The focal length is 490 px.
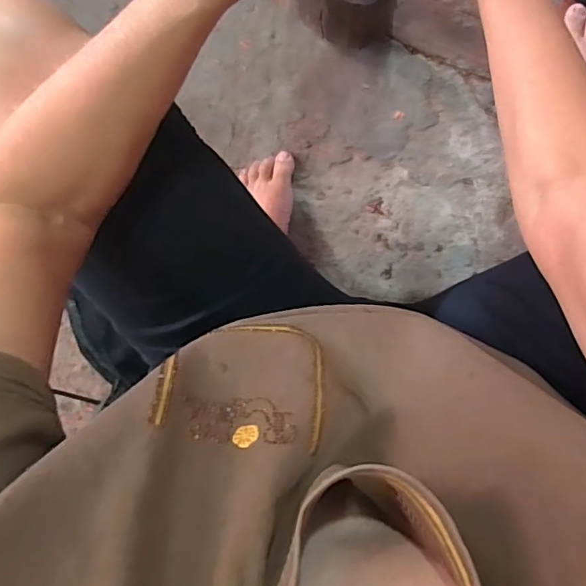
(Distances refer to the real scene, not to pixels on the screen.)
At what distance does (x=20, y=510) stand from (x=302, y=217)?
1.725 ft

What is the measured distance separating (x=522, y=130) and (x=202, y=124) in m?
0.462

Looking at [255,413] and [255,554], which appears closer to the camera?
[255,554]

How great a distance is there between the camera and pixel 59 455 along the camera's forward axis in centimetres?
19.6

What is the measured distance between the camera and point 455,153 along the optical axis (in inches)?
23.90

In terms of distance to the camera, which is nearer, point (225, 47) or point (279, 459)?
point (279, 459)

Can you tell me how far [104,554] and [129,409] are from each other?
0.052m

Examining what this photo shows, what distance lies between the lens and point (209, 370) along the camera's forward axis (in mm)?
259

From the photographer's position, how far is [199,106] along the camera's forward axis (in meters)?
0.637

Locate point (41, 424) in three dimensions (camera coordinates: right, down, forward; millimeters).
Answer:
(-94, 46, 229)

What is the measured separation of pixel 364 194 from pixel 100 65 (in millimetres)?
413

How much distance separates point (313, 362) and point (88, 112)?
0.635 ft

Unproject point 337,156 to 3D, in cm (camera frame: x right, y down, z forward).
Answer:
(6.2, -18.6, 63.9)

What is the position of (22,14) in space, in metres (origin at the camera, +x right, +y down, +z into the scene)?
(-0.175, -0.186, 0.331)

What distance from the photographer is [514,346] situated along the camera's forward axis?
35.9cm

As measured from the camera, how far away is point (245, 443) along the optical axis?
0.232 metres

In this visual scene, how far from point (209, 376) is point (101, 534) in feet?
0.272

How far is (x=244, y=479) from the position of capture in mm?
218

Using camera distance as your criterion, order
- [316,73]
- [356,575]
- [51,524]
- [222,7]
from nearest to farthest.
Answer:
[51,524]
[356,575]
[222,7]
[316,73]

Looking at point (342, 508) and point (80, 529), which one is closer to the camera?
point (80, 529)

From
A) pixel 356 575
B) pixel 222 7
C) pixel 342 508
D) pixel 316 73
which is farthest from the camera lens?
pixel 316 73

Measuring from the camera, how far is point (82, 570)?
0.176 m

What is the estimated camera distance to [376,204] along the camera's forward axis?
64.9cm
